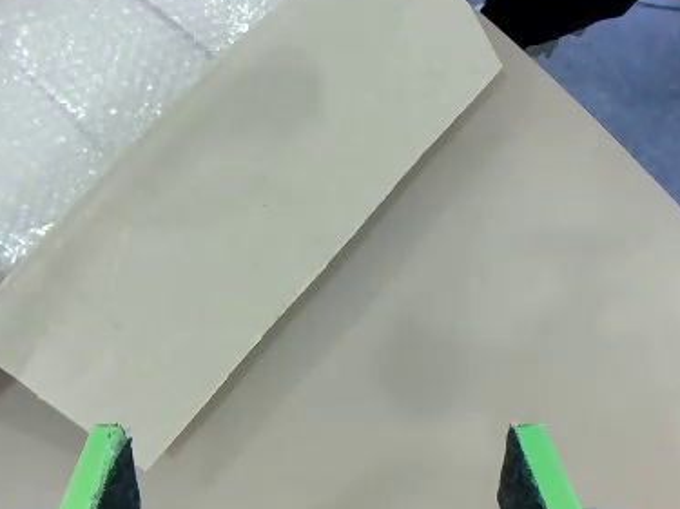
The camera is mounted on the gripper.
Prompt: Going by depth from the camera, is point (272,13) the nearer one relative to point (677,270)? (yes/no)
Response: yes

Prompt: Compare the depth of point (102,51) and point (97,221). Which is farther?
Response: point (102,51)

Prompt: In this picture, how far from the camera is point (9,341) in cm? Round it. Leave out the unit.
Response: 29

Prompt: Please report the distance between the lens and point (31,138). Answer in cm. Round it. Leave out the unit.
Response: 38

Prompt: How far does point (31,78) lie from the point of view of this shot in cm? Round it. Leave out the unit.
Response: 39

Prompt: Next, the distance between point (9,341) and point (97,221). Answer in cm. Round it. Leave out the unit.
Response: 7

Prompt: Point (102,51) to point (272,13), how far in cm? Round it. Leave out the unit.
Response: 14

